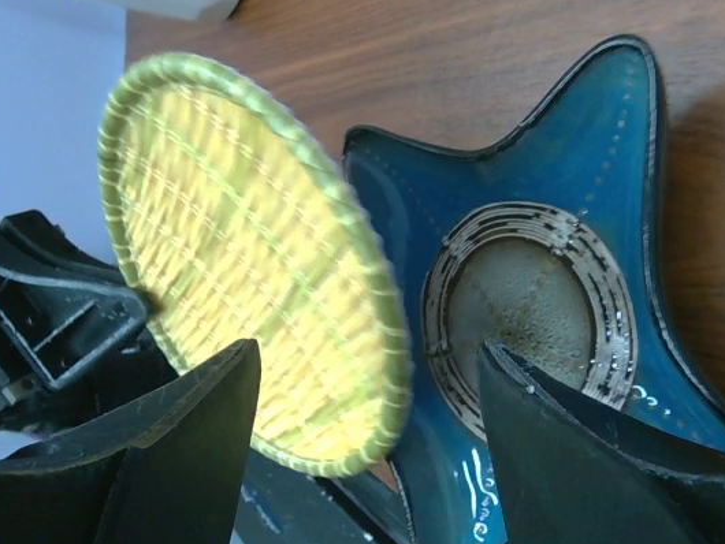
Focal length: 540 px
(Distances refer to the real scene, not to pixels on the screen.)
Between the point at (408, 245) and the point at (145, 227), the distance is 119 mm.
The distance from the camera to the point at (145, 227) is 240 mm.
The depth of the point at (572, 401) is 96 mm.
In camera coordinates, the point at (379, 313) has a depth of 151 mm.
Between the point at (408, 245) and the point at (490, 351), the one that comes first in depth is the point at (490, 351).
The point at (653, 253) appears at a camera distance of 151 mm.
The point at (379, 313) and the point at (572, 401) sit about 65 mm from each other.
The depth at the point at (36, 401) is 462 mm.
